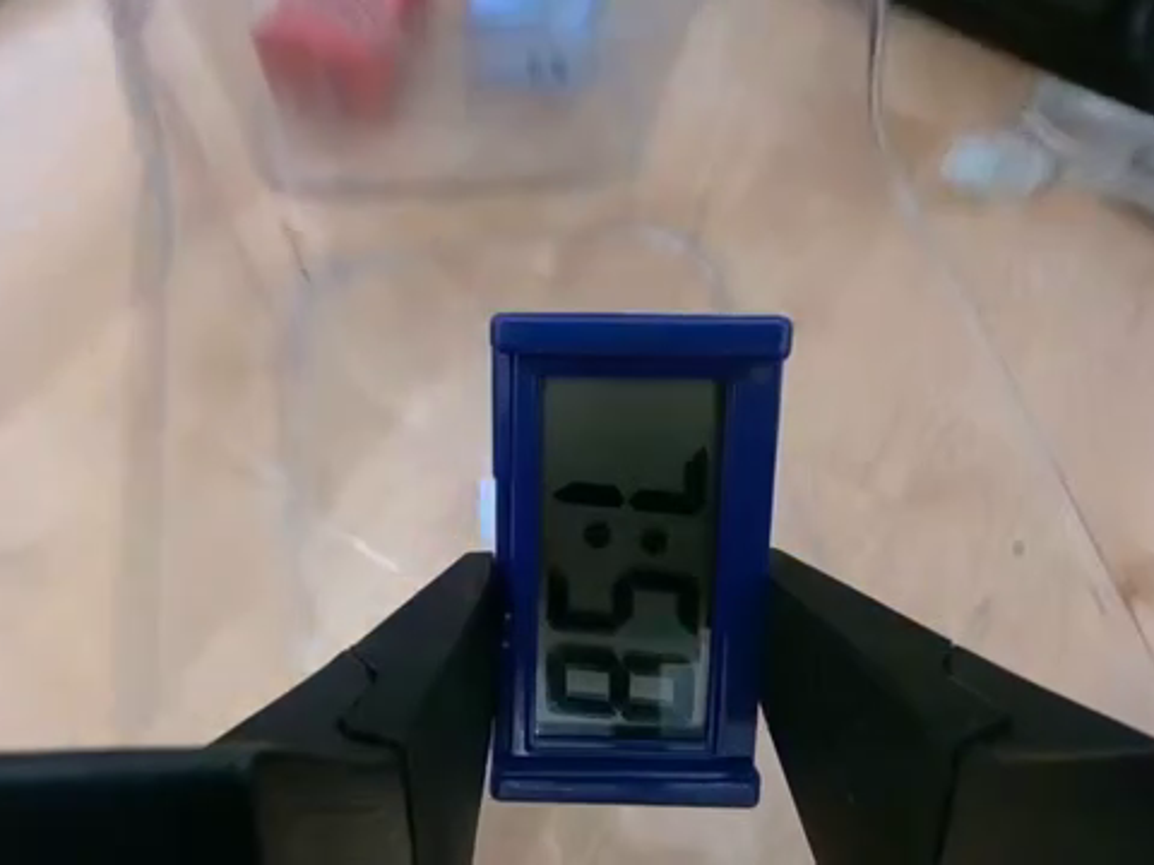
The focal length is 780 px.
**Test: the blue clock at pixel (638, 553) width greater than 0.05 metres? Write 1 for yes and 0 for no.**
0

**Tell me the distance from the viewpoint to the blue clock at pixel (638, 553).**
About 0.097 metres

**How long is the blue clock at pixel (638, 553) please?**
About 0.059 metres

